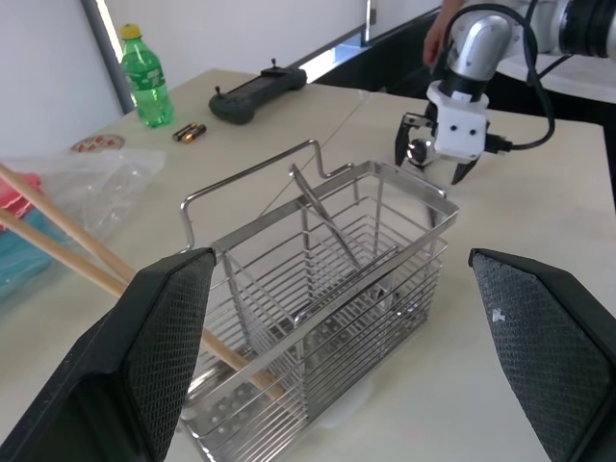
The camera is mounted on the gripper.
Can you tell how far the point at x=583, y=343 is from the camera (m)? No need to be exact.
About 0.06 m.

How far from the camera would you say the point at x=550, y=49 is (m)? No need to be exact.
About 0.36 m.

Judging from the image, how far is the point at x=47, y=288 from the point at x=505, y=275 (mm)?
About 442 mm.

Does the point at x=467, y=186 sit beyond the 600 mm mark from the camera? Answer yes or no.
No.

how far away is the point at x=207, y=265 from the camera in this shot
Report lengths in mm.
About 96 mm.

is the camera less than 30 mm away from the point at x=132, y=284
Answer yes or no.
No.

